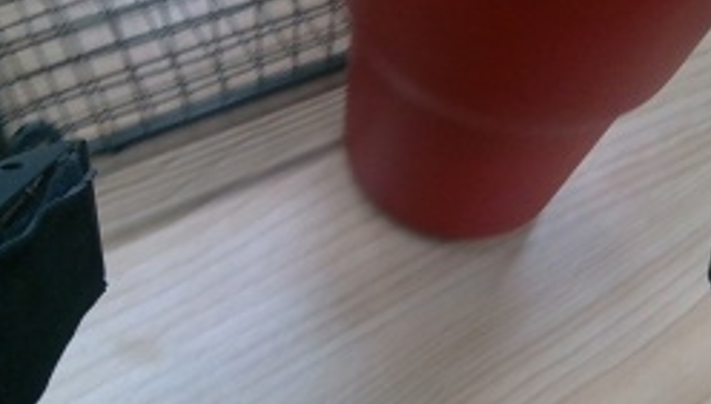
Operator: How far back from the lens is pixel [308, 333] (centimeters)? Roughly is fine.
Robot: 18 cm
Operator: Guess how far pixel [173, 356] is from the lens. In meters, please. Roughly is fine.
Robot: 0.17 m
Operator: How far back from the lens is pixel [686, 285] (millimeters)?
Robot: 195 mm
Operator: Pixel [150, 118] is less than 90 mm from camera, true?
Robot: No
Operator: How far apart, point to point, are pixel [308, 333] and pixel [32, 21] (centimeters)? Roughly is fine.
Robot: 15 cm
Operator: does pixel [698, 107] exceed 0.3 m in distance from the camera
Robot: No
